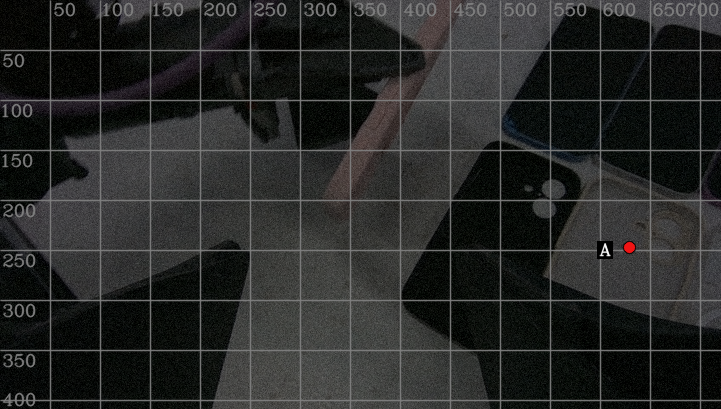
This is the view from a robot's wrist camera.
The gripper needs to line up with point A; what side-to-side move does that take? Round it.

19 cm right

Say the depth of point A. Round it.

approximately 25 cm

